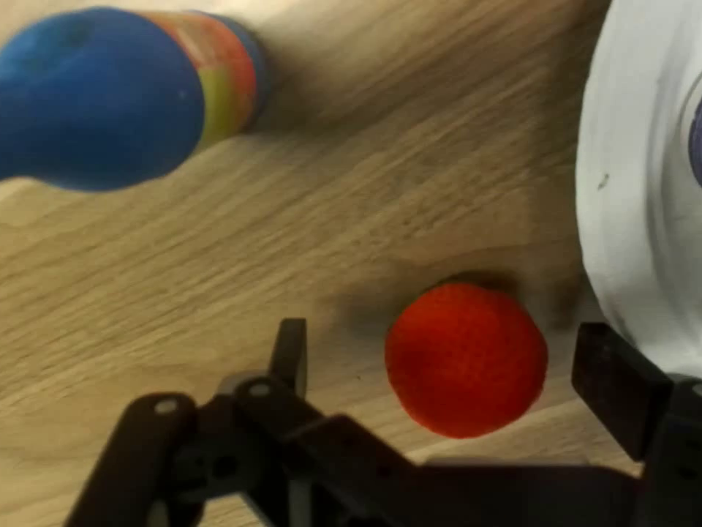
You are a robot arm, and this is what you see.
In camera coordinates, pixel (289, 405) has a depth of 11.0 cm.
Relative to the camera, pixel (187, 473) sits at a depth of 10.3 cm.
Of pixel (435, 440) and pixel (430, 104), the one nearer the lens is pixel (430, 104).
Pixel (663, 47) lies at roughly 11.9 cm from the camera.
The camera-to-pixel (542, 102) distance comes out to 14.7 cm.
